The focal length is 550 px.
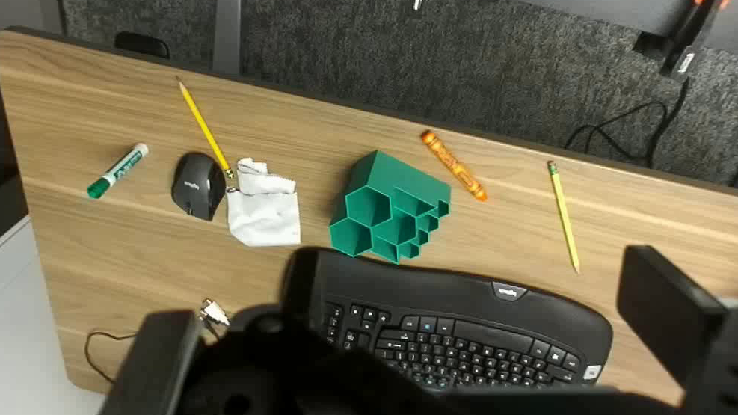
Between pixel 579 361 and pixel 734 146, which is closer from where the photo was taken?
pixel 579 361

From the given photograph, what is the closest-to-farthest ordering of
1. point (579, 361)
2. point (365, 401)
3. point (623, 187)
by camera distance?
point (365, 401), point (623, 187), point (579, 361)

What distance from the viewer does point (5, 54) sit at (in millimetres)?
731

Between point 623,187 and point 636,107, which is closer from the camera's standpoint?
point 623,187

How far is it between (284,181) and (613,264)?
17.97 inches

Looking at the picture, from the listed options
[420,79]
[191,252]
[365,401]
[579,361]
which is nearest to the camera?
[365,401]

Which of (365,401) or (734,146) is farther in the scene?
(734,146)

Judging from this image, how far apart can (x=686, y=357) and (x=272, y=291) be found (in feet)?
2.58

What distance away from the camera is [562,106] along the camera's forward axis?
1.36 metres

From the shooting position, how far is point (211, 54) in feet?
4.94

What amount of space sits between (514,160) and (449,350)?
0.977 ft

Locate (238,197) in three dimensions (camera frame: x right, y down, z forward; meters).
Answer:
(-0.184, -0.015, 0.774)

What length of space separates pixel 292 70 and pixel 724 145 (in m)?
1.09

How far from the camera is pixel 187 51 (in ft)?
4.98

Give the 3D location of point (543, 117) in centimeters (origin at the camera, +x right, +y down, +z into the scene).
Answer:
(44.0, -22.9, 138.2)

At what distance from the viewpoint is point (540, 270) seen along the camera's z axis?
0.75 meters

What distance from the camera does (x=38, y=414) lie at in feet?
4.08

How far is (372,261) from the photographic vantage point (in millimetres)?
780

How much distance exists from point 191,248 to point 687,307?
0.81m

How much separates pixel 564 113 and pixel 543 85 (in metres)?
0.09

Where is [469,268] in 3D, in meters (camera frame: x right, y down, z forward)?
(0.142, 0.087, 0.772)

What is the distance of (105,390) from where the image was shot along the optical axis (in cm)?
112.5

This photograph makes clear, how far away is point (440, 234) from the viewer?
74.4 centimetres
